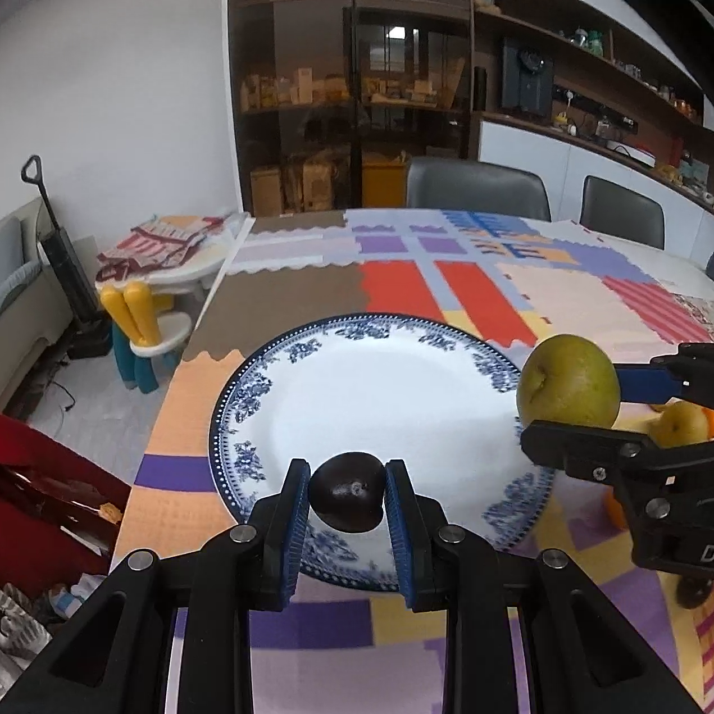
Q: Determine the physical width of the small dark fruit seen at (349,482). Report lengths in centimetres.
A: About 2.4 cm
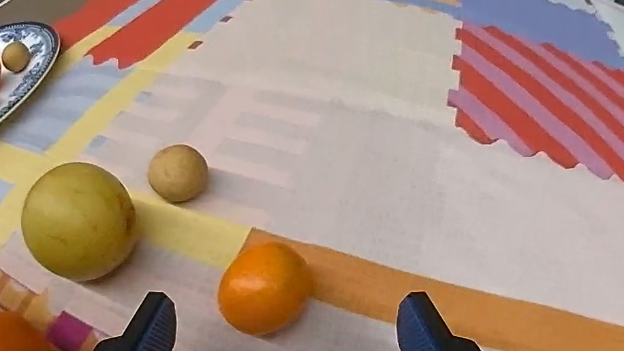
Q: Determine the physical width of the small tan fruit seen at (179,169). Report lengths in centimetres.
A: About 2.7 cm
